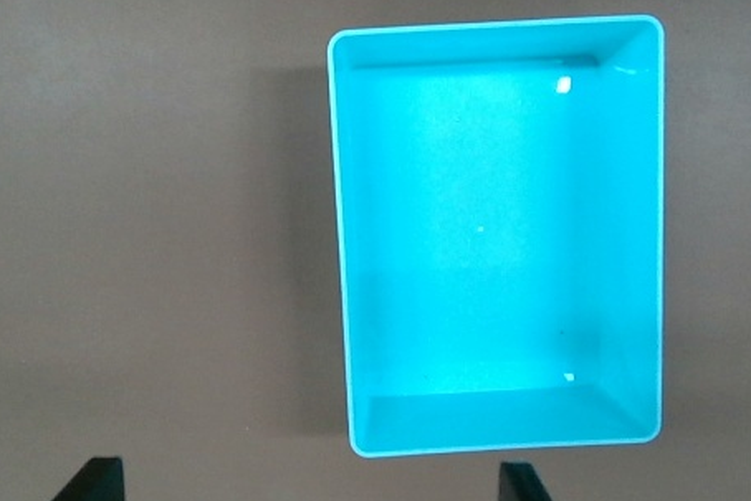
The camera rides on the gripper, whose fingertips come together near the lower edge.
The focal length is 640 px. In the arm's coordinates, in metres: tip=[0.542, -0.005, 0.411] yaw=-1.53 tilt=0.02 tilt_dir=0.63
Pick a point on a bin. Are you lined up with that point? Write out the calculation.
Bin: pixel (497, 232)
Where the gripper would land: (346, 286)
Error right in the image ≈ 0.131 m
Error up in the image ≈ 0.030 m
Image right, in the arm's axes = (cos(yaw), sin(yaw)) = (cos(-1.53), sin(-1.53)) = (0.041, -0.999)
Image up, in the arm's axes = (-sin(yaw), cos(yaw)) = (0.999, 0.041)
Move = error right × image right + error up × image up = 0.131 × (0.041, -0.999) + 0.030 × (0.999, 0.041) = (0.035, -0.130) m
Goal = tip + move = (0.542, -0.005) + (0.035, -0.130) = (0.577, -0.135) m
Distance to move = √(0.035² + (-0.130)²) = 0.135 m
Lined up (within 0.02 m)? 0.135 ≥ 0.02, so no
